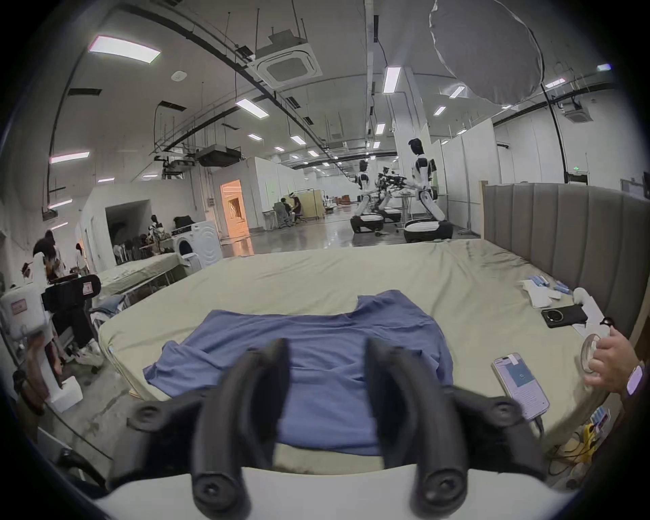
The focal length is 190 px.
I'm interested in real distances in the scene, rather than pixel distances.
Measured point to point, the spot at (460, 269) and the spot at (449, 289) are nineteen centimetres apart.
In the real scene, the spot at (301, 416) and the spot at (470, 319) are separated by forty-two centimetres, point to point.
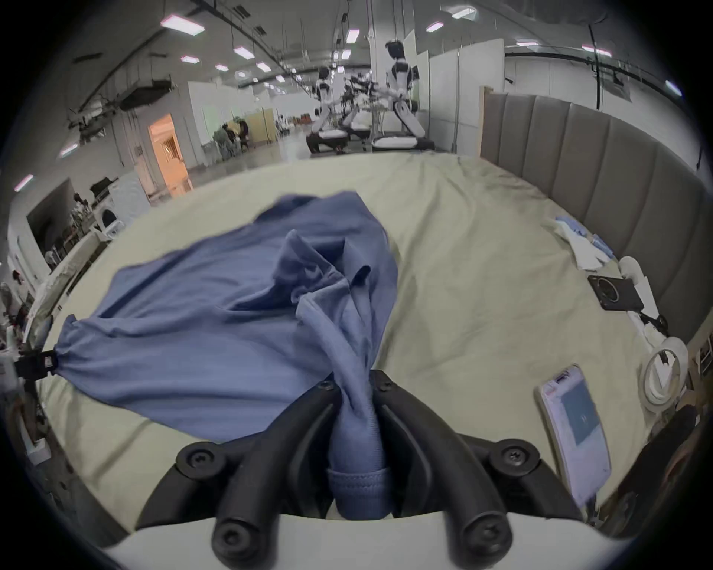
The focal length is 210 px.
Measured point to point, the spot at (381, 300) and the spot at (285, 159) are four hundred thirty-four centimetres apart.
In the real scene, the spot at (379, 228) and the spot at (177, 238) are separated by forty-seven centimetres, point to point.
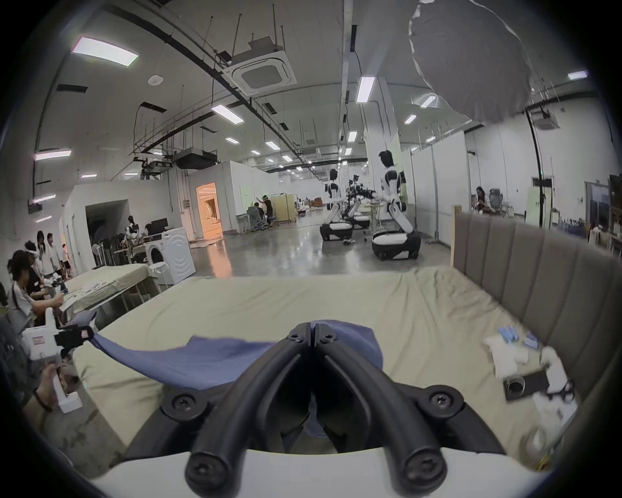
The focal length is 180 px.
Measured point to point, the spot at (232, 263) and the spot at (220, 140) are seven hundred thirty-one centimetres apart.
In the real scene, the spot at (426, 295) and the spot at (293, 183) are separated by eight hundred twenty-nine centimetres, point to point.
